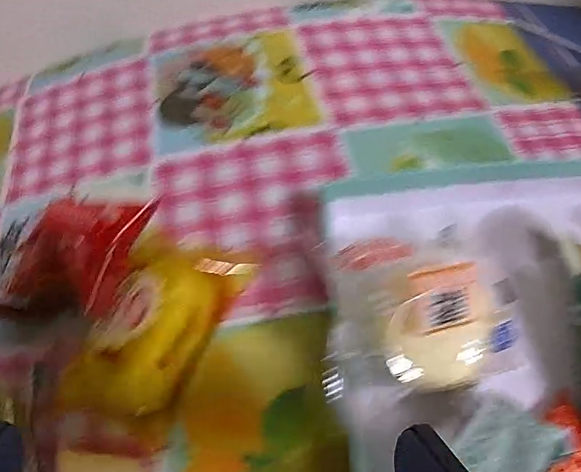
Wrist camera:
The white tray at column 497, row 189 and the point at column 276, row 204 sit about 5.2 inches from each other.
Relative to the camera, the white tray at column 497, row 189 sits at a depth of 9.7 inches.
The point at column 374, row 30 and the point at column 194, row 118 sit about 6.9 inches from each other.
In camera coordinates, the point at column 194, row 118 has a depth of 12.3 inches.
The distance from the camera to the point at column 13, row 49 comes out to 13.7 inches.
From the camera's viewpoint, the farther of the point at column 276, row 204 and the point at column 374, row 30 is the point at column 374, row 30.
